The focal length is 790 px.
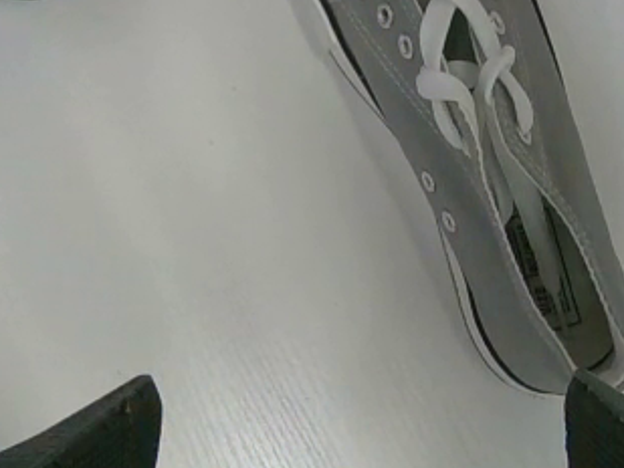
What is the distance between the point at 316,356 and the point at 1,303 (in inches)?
5.56

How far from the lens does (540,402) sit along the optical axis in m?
0.33

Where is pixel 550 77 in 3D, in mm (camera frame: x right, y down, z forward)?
(89, -58, 294)

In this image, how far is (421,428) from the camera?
0.33m

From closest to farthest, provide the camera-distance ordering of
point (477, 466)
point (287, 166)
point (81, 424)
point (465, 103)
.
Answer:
point (81, 424) → point (465, 103) → point (477, 466) → point (287, 166)

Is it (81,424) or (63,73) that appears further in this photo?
(63,73)

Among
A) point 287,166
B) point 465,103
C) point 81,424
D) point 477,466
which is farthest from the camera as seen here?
point 287,166

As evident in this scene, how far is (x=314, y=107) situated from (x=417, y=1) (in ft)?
0.27

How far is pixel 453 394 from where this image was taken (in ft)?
1.09

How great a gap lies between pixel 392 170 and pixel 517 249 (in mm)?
88

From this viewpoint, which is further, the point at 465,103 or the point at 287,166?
the point at 287,166

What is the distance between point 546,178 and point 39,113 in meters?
0.23

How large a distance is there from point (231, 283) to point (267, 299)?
0.057 ft

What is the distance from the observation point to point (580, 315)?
27.0 centimetres

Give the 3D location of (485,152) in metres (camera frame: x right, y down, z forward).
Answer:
(0.059, -0.028, 0.268)

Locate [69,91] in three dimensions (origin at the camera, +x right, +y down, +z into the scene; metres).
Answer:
(-0.108, -0.063, 0.366)

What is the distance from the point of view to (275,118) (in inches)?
14.01

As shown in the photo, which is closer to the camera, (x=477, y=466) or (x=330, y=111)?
(x=477, y=466)

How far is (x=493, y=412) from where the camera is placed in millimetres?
330

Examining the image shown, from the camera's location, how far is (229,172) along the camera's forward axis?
35.5cm

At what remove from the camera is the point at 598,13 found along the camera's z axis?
13.72 inches

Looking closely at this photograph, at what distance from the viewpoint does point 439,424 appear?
332mm

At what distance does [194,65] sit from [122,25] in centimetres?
3.8
